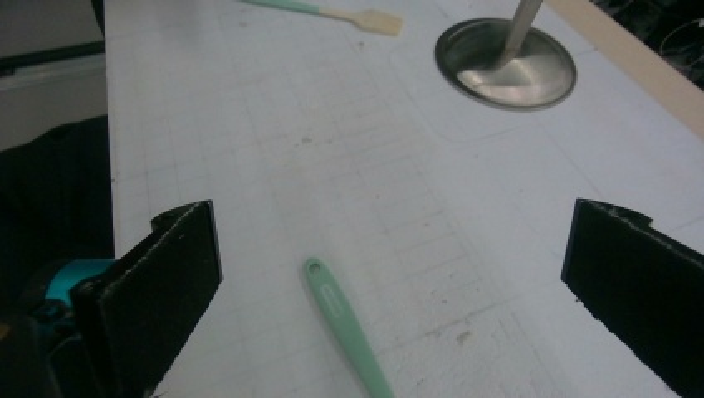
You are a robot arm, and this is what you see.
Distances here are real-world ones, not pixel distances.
How far is the spot at pixel (218, 165) located from the spot at pixel (640, 158)?

363 millimeters

Is the spot at pixel (258, 108) less than 200 millimeters out from the lens?

no

distance from camera to the spot at pixel (563, 17)?

427 millimeters

How far away from the viewer does the spot at pixel (640, 158) sit?

313 millimeters

